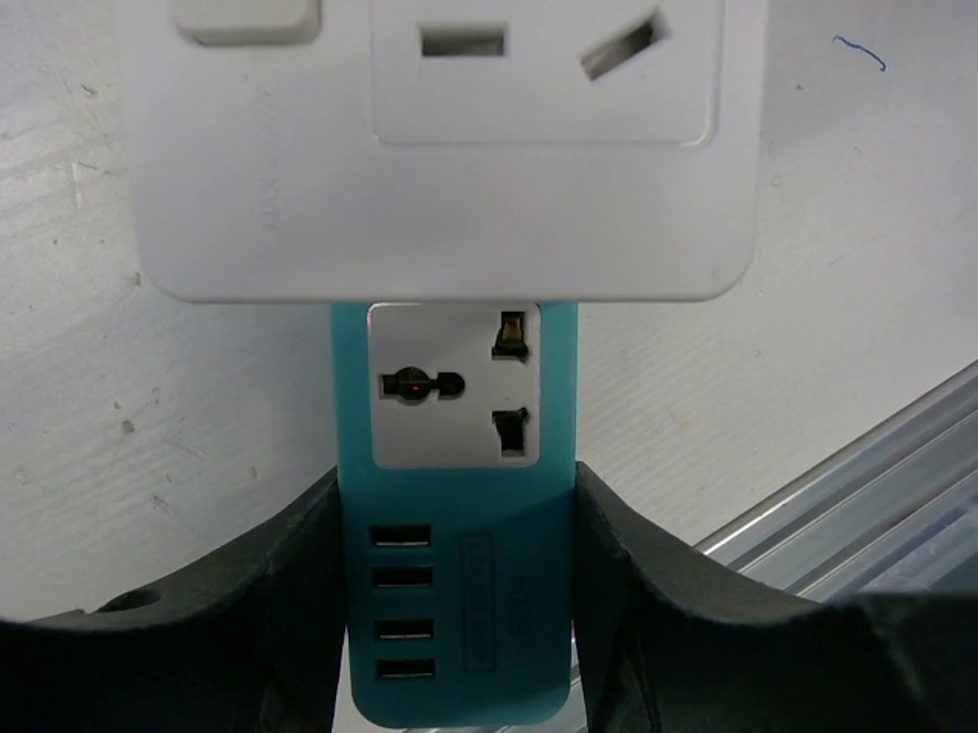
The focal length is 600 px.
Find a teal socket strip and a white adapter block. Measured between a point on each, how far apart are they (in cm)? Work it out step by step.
Teal socket strip: pixel (456, 443), depth ≈ 11.6 cm
White adapter block: pixel (436, 139), depth ≈ 7.3 cm
Gap across the image ≈ 4.2 cm
Depth gap = 11.6 − 7.3 = 4.3 cm
Distance = √(gap across the image² + depth gap²) = √(4.2² + 4.3²) = 6.0 cm
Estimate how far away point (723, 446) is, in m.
0.21
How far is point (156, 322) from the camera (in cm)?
14.2
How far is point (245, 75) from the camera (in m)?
0.07
